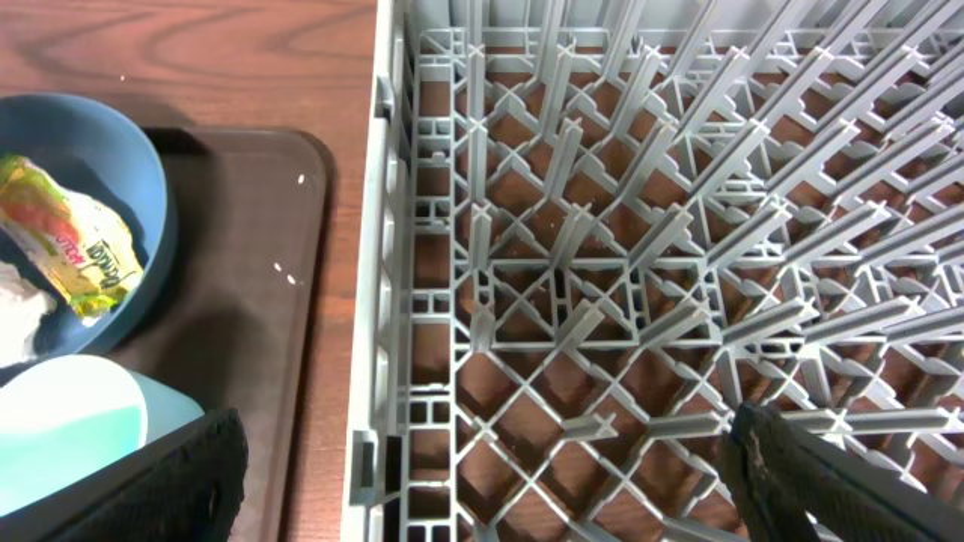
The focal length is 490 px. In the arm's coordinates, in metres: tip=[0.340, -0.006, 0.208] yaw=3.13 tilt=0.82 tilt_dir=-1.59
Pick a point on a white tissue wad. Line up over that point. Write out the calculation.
White tissue wad: pixel (27, 303)
Where the gripper would land: (474, 464)
Gap right in the image ≈ -0.273 m
Gap up in the image ≈ 0.088 m
Image right, in the arm's axes = (cos(yaw), sin(yaw)) = (cos(3.13), sin(3.13)) = (-1.000, 0.012)
Image up, in the arm's axes = (-sin(yaw), cos(yaw)) = (-0.012, -1.000)
Move = gap right · image right + gap up · image up = -0.273 · (-1.000, 0.012) + 0.088 · (-0.012, -1.000) = (0.272, -0.091) m
Goal = tip + move = (0.340, -0.006) + (0.272, -0.091) = (0.612, -0.097) m
Length of the move = √(0.272² + (-0.091)²) = 0.287 m
Lined up already (within 0.02 m)? 0.287 ≥ 0.02, so no
